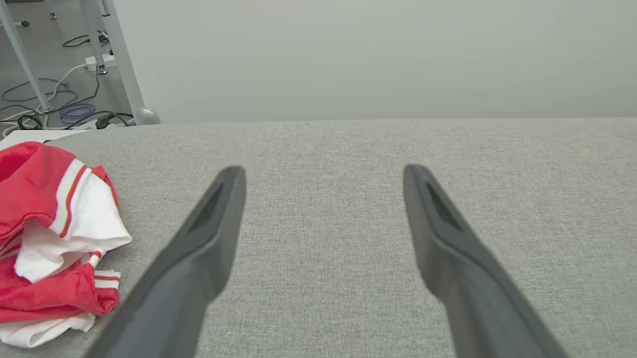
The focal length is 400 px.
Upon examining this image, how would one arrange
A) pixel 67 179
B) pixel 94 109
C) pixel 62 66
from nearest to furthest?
1. pixel 67 179
2. pixel 94 109
3. pixel 62 66

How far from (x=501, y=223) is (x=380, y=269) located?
0.107 metres

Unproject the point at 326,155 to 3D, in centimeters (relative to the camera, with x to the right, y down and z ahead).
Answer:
(0.8, -2.4, 39.7)

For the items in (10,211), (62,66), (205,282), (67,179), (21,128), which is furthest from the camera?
(62,66)

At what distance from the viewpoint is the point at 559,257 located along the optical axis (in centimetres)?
28.5

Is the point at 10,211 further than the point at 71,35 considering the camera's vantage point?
No

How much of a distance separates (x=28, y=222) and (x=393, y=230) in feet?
0.835

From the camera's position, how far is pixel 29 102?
1.316m

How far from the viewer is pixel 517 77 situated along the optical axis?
2.106ft

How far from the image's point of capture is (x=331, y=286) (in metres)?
0.271

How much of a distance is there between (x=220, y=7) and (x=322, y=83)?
20.8 cm

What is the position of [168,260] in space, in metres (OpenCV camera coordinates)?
(-0.028, 0.015, 0.075)

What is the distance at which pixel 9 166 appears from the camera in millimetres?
281

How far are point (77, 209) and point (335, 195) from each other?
197mm

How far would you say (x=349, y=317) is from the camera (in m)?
0.254

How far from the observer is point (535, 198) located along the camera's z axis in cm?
33.5

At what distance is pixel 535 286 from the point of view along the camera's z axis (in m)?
0.266

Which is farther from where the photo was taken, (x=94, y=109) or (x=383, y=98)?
(x=94, y=109)

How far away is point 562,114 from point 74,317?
740 millimetres

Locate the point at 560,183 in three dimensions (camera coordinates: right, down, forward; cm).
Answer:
(21.3, 0.4, 35.2)

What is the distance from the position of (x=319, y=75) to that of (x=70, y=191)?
469mm

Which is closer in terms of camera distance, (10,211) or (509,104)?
(10,211)

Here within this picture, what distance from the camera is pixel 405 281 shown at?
0.273 m
